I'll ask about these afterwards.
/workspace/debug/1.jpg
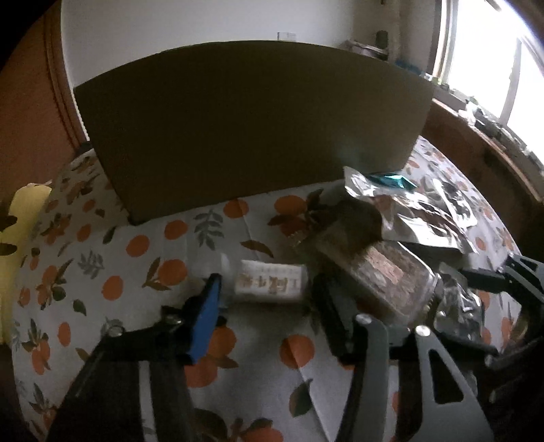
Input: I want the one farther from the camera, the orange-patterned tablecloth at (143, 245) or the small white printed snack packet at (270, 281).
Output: The orange-patterned tablecloth.
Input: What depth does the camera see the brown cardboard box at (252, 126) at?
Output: 125 mm.
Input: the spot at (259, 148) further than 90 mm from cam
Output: Yes.
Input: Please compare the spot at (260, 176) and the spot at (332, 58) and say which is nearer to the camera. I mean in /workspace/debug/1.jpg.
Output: The spot at (332, 58).
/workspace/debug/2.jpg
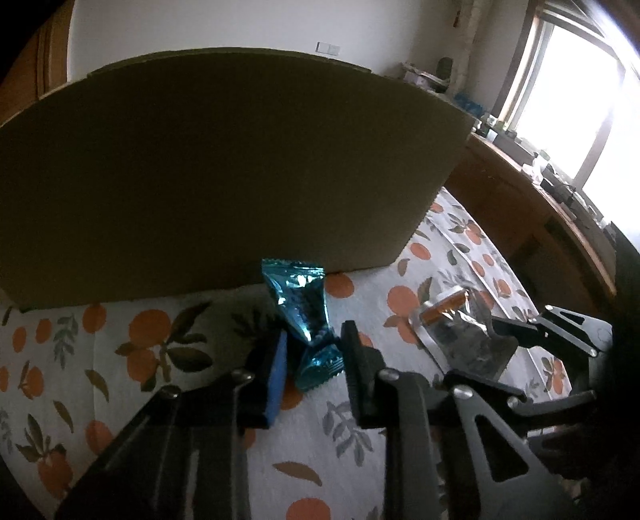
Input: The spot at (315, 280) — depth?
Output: 130 mm.
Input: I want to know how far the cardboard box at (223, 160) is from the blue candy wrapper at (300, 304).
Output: 75 mm.
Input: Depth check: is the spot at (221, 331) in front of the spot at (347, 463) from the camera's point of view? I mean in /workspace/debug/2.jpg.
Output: No.
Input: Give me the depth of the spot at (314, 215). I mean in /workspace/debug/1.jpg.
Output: 168 mm.
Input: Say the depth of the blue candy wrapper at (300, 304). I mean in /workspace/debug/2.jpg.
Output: 119 mm.
